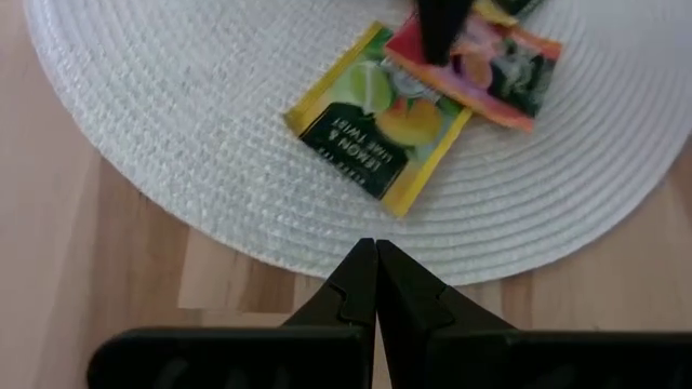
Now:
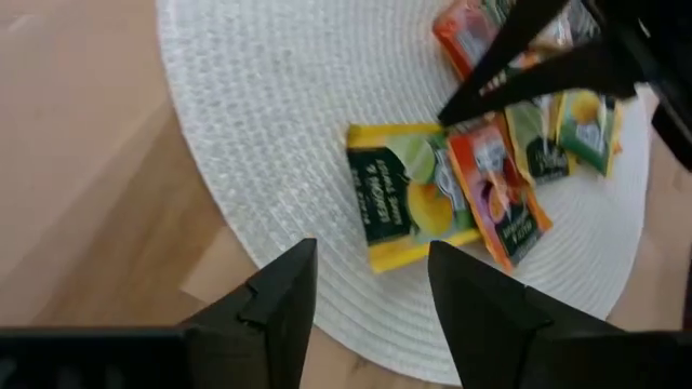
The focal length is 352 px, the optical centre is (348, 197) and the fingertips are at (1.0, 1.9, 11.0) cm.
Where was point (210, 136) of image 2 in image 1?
[161, 178]
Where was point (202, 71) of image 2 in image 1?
[127, 132]
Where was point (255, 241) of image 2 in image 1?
[248, 240]
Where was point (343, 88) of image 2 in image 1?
[255, 65]
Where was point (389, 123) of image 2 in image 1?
[319, 73]
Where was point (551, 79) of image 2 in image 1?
out of view
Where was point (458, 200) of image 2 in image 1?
[431, 89]
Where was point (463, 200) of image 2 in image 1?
[435, 91]
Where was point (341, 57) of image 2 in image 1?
[238, 40]
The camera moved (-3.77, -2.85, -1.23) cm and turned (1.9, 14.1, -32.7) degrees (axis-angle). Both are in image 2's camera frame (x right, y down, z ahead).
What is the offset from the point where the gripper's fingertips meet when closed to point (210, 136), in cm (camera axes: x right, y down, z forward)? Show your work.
Same point in image 1: (161, 178)
Lens distortion: small
Without the rotation = (161, 178) rotated by (-1.9, -14.1, 32.7) degrees = (84, 46)
Parallax in x = 84 − 210 = -126 px
Pixels from centre = 84 − 348 = -264 px
Depth = (focal length × move right − pixels from centre × move ahead) ÷ parallax = (352 × (-3.77) − (-264) × (-1.23)) ÷ (-126) = (-1327.04 − 324.72) ÷ (-126) = -1651.76 ÷ (-126) = 13.1 cm
Right of the camera = (x − centre x) × depth ÷ focal length = (210 − 348) × 13.1 ÷ 352 = -5.1 cm
Down from the camera = (y − centre y) × depth ÷ focal length = (136 − 197) × 13.1 ÷ 352 = -2.3 cm
Offset = (right, down, depth) − fingertips = (-5.1, -2.3, 13.1) − (1.0, 1.9, 11.0) = (-6.1, -4.2, 2.1) cm
Between the fingers? no
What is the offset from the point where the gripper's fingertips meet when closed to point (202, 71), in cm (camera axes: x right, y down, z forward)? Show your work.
Same point in image 1: (127, 132)
Lens distortion: small
Without the rotation = (127, 132) rotated by (-1.9, -14.1, 32.7) degrees = (78, -23)
Parallax in x = 78 − 202 = -124 px
Pixels from centre = 78 − 348 = -270 px
Depth = (focal length × move right − pixels from centre × move ahead) ÷ parallax = (352 × (-3.77) − (-270) × (-1.23)) ÷ (-124) = (-1327.04 − 332.1) ÷ (-124) = -1659.14 ÷ (-124) = 13.4 cm
Right of the camera = (x − centre x) × depth ÷ focal length = (202 − 348) × 13.4 ÷ 352 = -5.6 cm
Down from the camera = (y − centre y) × depth ÷ focal length = (71 − 197) × 13.4 ÷ 352 = -4.8 cm
Offset = (right, down, depth) − fingertips = (-5.6, -4.8, 13.4) − (1.0, 1.9, 11.0) = (-6.6, -6.7, 2.4) cm
Between the fingers? no
